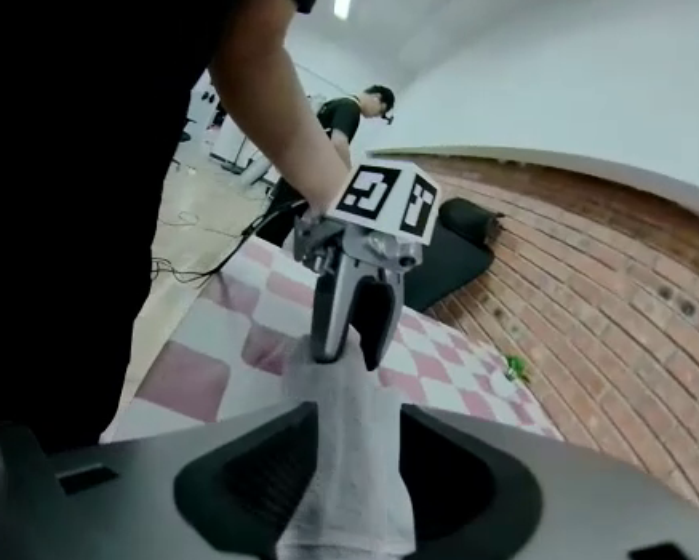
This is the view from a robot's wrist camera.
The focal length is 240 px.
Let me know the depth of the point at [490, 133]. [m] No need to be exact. roughly 1.00 meters
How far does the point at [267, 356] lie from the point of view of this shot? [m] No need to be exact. roughly 0.25 meters
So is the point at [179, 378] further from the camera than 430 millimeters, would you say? nope
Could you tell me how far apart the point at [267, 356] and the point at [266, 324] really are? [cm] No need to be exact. roughly 5 centimeters
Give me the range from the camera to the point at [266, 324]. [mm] roughly 288 millimeters
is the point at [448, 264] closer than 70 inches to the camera yep
